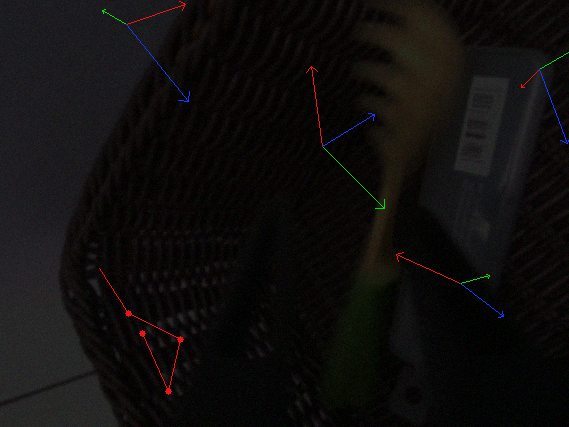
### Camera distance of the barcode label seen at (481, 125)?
6.7 inches

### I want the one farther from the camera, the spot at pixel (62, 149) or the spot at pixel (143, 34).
the spot at pixel (62, 149)

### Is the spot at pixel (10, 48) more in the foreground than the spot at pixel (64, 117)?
yes

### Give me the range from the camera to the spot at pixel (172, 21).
6.4 inches

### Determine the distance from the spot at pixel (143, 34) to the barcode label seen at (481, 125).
4.8 inches

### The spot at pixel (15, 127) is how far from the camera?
6.9 inches

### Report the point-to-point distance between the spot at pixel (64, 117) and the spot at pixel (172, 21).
2.2 inches

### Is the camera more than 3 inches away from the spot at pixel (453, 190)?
yes

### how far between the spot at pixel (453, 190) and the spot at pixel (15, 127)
6.3 inches

